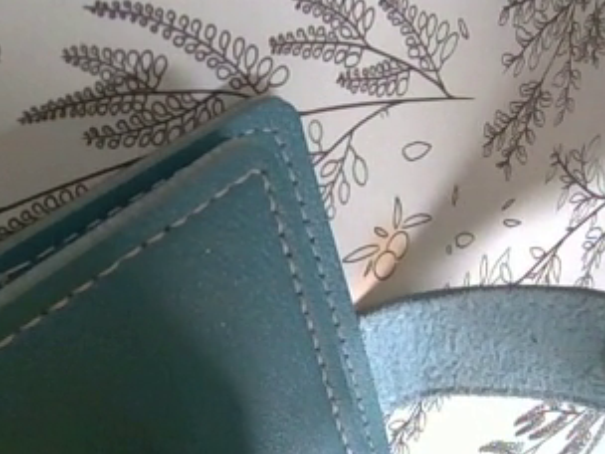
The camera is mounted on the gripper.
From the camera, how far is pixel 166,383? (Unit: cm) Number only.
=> 8.4
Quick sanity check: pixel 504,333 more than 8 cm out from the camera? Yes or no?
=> yes
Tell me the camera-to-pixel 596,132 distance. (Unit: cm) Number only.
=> 16.0
